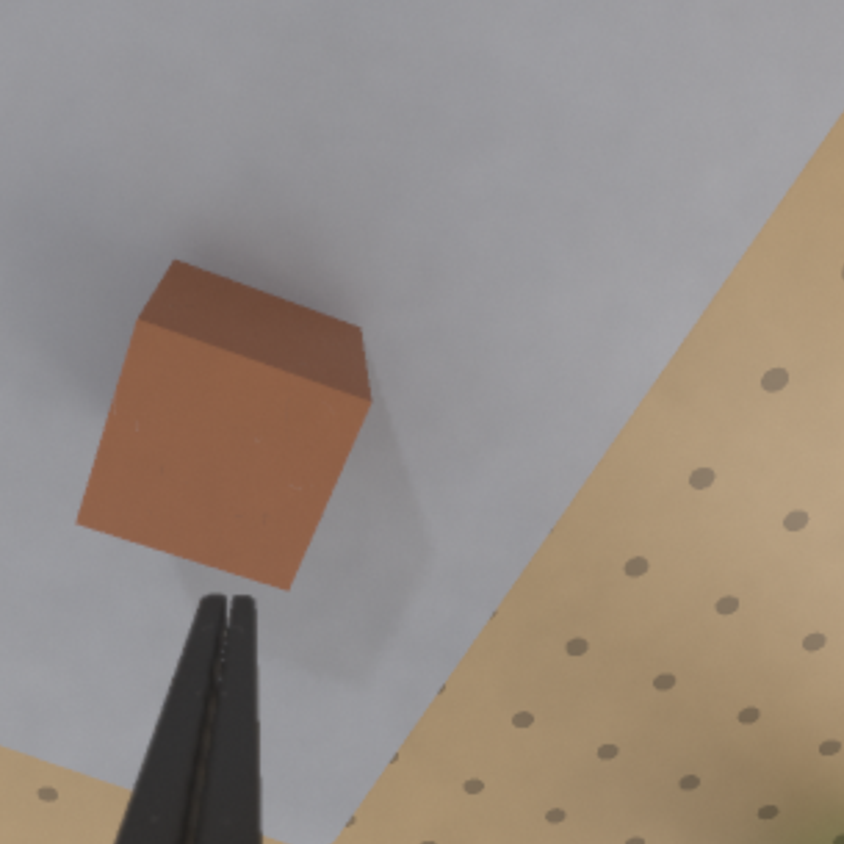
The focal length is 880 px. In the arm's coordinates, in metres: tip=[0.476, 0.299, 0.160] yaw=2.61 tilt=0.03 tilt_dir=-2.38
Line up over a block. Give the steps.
Block: pixel (228, 427)
Spot straight below the gripper: (262, 395)
Offset right in the picture ≈ -0.007 m
Offset up in the picture ≈ -0.008 m
Picture right, in the arm's axes = (cos(yaw), sin(yaw)) = (cos(2.61), sin(2.61)) = (-0.862, 0.507)
Picture up, in the arm's axes = (-sin(yaw), cos(yaw)) = (-0.507, -0.862)
Move = offset right * picture right + offset up * picture up = -0.007 * (-0.862, 0.507) + (-0.008) * (-0.507, -0.862) = (0.010, 0.003) m
New position = tip + move = (0.476, 0.299) + (0.010, 0.003) = (0.486, 0.302) m
Length of the move = sqrt(0.010^2 + 0.003^2) = 0.010 m
Lined up before the move (within 0.02 m)? 0.010 < 0.02, so yes
